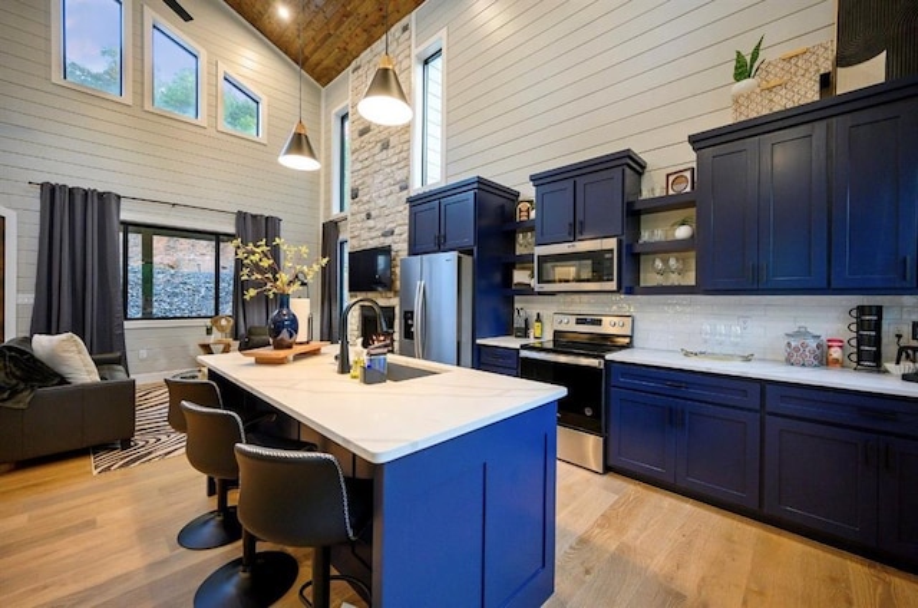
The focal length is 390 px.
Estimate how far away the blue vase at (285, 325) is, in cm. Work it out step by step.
Edges: (284, 293), (283, 349)
Real span ≈ 35.6 cm
Span in pixels = sqrt((284 - 283)^2 + (349 - 293)^2) = 56 px
Distance = focal length * real span / span in pixels = 390 * 35.6 / 56 = 247.9 cm
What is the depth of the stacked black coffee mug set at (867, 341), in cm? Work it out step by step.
Edges: (865, 305), (864, 369)
Real span ≈ 37.7 cm
Span in pixels = sqrt((865 - 864)^2 + (369 - 305)^2) = 64 px
Distance = focal length * real span / span in pixels = 390 * 37.7 / 64 = 229.7 cm
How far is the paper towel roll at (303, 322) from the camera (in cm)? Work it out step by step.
Edges: (300, 297), (302, 342)
Real span ≈ 32.8 cm
Span in pixels = sqrt((302 - 300)^2 + (342 - 297)^2) = 45 px
Distance = focal length * real span / span in pixels = 390 * 32.8 / 45 = 284.3 cm
